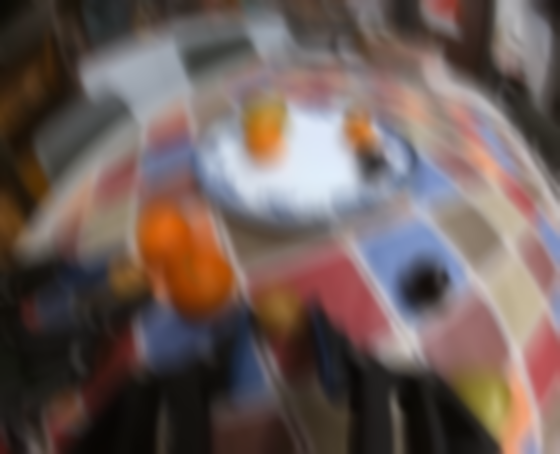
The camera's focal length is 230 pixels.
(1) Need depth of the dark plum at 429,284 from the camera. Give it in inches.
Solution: 4.2
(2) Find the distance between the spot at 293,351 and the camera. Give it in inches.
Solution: 4.4
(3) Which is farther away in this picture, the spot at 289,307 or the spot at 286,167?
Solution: spot at 286,167
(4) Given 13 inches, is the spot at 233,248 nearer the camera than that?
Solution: Yep.
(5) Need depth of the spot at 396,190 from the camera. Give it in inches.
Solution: 6.4
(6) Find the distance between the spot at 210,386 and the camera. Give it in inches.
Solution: 2.4
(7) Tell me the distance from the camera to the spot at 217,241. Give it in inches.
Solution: 6.4
